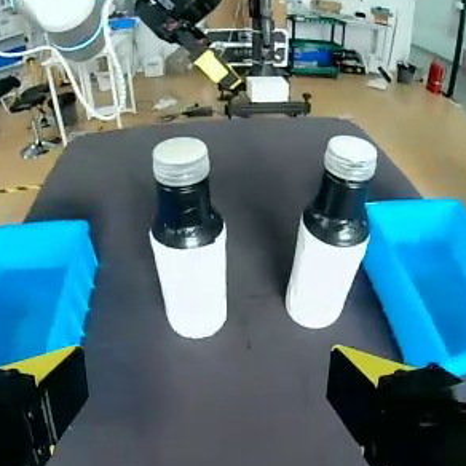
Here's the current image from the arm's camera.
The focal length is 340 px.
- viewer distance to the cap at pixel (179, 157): 21.9 centimetres
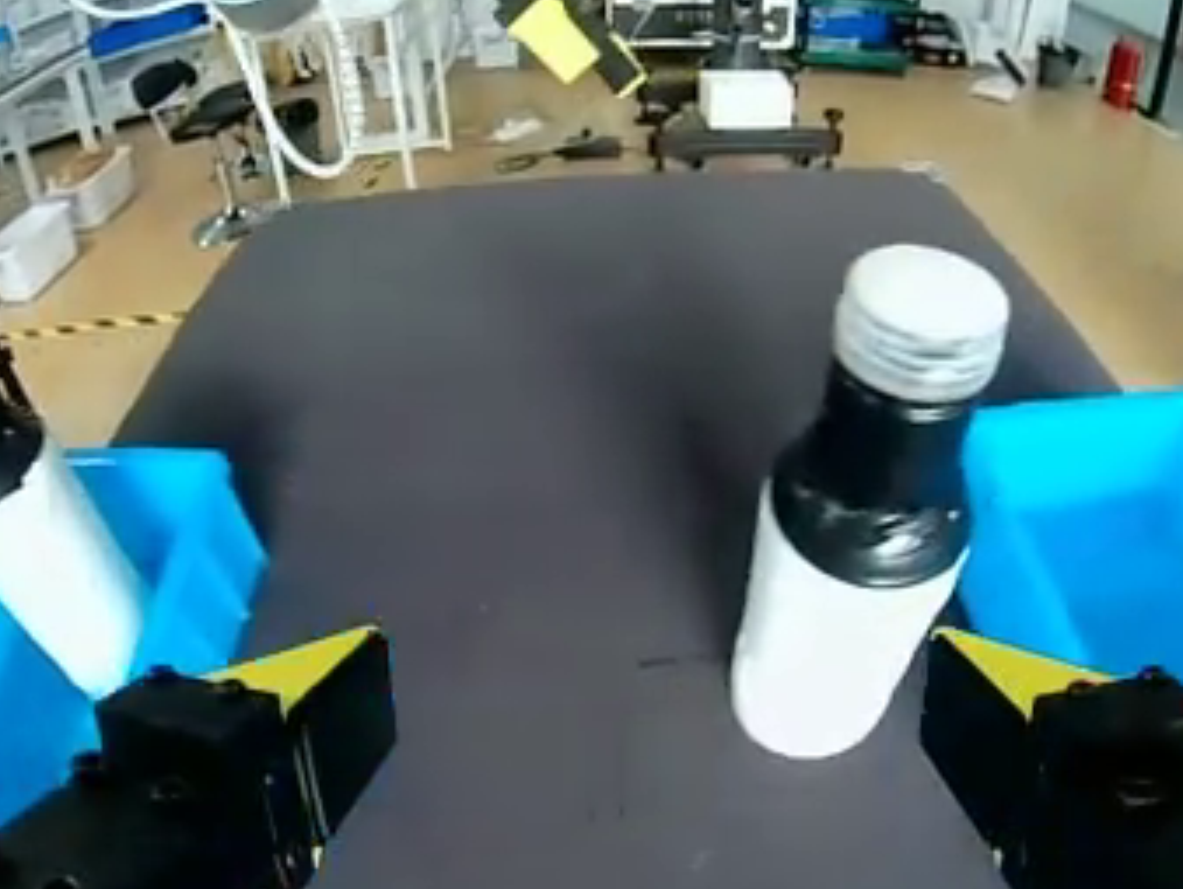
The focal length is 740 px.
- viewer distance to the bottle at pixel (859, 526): 18.7 centimetres
